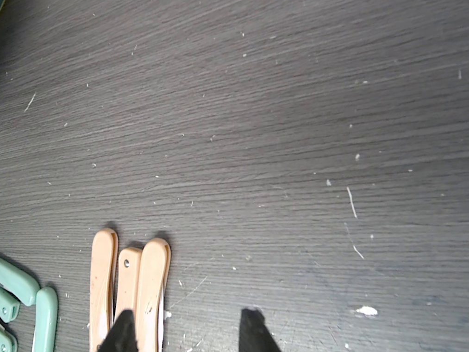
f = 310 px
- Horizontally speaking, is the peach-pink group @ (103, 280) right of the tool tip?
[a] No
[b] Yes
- a
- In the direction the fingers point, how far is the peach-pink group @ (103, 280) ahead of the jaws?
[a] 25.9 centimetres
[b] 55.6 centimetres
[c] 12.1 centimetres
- c
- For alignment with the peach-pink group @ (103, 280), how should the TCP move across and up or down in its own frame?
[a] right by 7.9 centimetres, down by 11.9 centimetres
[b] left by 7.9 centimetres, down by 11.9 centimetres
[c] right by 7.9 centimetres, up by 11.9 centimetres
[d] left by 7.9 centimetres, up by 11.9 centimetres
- b
